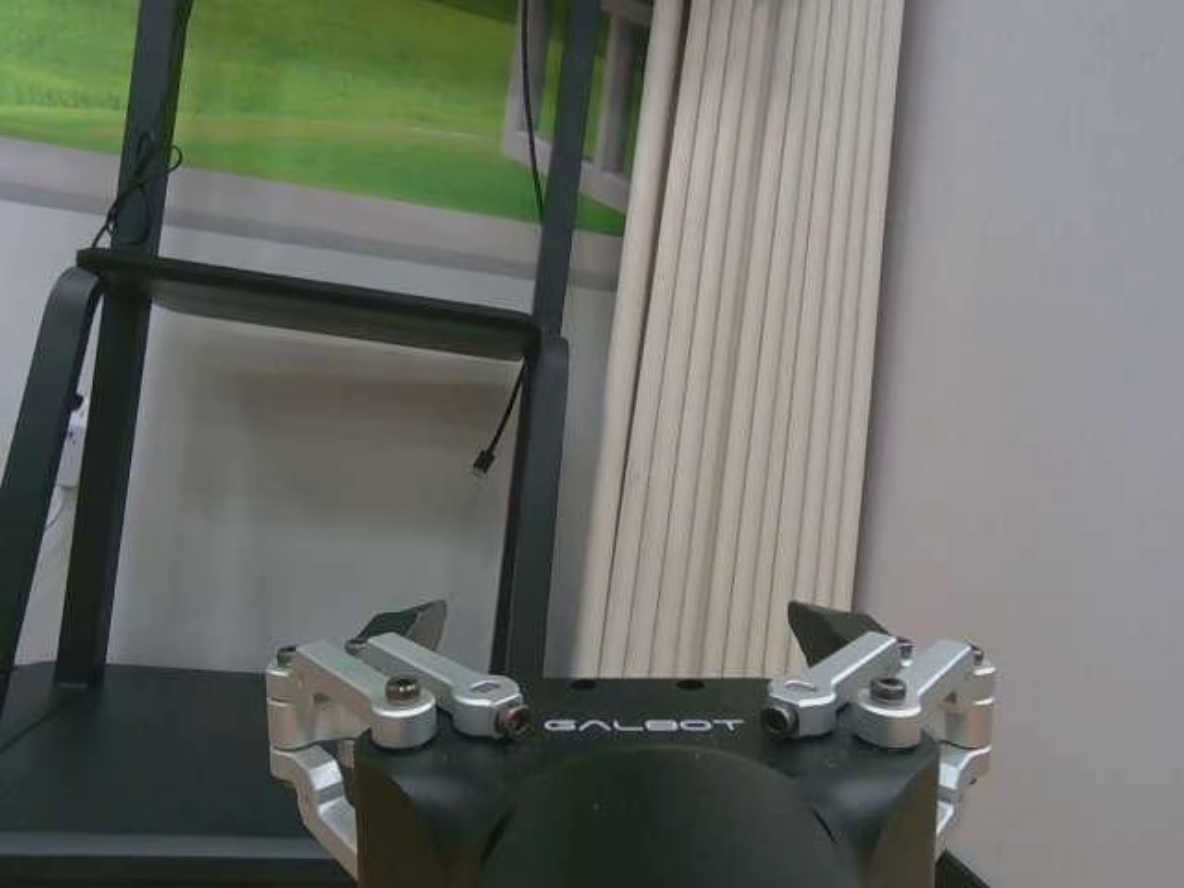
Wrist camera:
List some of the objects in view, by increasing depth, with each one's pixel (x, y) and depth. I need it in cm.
- black metal shelf rack: [110, 774]; 69.7 cm
- beige folding curtain: [733, 448]; 98.5 cm
- green landscape picture: [404, 100]; 105.6 cm

